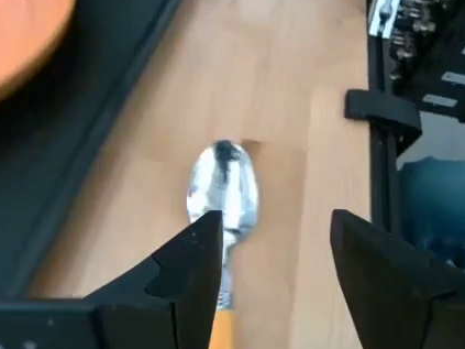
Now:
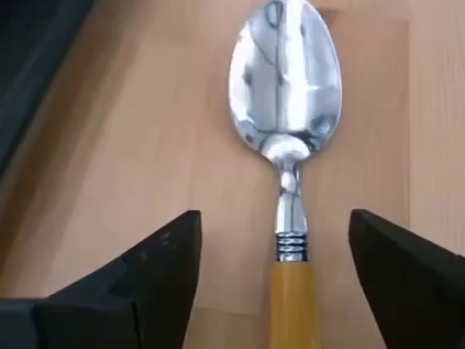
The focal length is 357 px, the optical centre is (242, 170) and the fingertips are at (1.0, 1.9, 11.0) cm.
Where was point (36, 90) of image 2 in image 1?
[77, 179]
